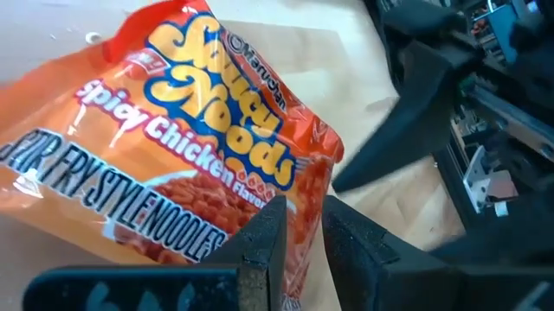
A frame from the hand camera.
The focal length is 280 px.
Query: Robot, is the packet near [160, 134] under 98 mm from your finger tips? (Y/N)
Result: Y
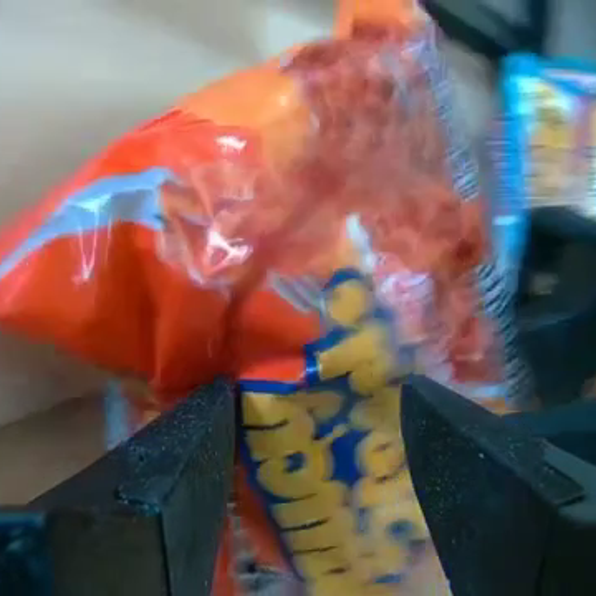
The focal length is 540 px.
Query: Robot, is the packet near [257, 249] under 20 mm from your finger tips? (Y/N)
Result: N
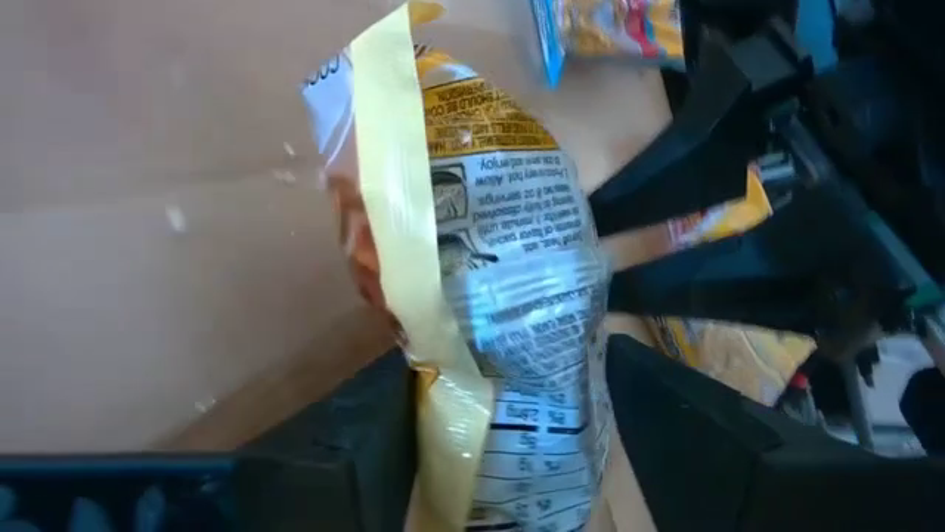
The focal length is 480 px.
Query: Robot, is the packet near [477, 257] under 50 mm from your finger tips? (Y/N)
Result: Y
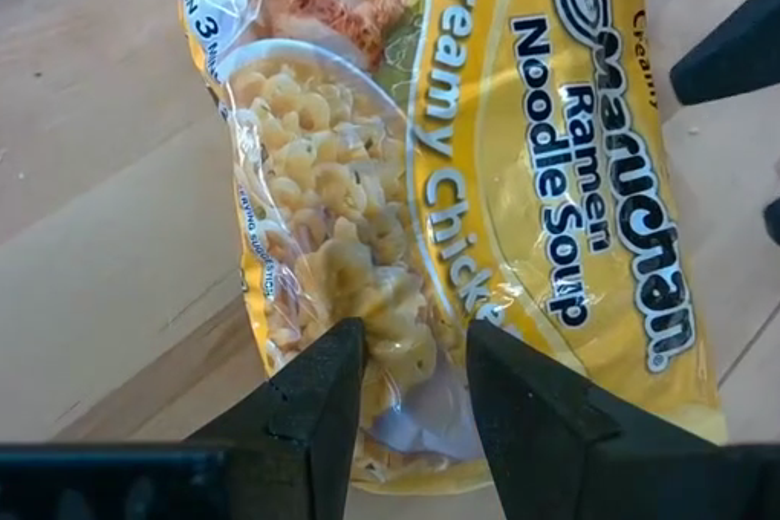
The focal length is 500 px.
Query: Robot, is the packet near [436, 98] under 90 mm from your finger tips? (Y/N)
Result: Y
